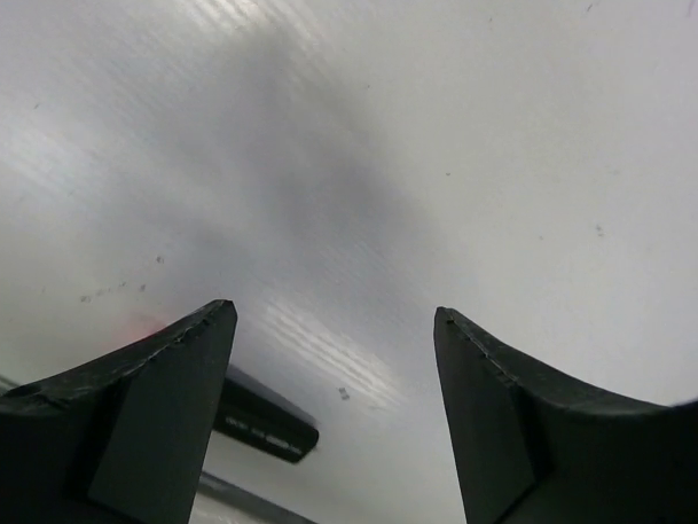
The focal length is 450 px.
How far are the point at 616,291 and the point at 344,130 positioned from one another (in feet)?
0.598

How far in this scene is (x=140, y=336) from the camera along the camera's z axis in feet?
0.671

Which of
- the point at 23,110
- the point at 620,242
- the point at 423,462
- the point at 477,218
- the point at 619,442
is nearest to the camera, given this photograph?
the point at 619,442

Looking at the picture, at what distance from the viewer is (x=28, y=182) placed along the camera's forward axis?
0.558ft

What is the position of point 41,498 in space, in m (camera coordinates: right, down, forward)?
(-0.043, 0.033, 0.063)

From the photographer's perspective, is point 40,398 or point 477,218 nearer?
point 40,398

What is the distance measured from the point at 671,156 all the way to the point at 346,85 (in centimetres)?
17.2

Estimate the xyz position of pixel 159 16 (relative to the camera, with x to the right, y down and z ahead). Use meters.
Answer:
(-0.067, -0.087, 0.158)

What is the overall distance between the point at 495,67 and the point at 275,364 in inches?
6.70

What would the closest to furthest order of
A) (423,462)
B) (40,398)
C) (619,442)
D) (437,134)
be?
(619,442)
(40,398)
(437,134)
(423,462)

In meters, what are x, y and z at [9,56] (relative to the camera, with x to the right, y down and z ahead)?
(-0.117, -0.071, 0.154)

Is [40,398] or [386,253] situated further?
[386,253]

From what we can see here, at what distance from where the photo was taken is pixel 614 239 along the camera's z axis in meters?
0.239

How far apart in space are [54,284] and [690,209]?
317 millimetres

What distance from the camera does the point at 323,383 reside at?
0.774ft

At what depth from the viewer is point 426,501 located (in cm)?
29.0

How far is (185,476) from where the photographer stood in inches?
4.30

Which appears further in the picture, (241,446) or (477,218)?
(241,446)

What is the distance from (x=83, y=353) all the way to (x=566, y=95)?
248 millimetres

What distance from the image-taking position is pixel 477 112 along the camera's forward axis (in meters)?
0.196

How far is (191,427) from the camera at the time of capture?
0.373ft

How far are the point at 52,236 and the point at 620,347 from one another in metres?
0.307

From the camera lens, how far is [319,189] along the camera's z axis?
19.5 cm
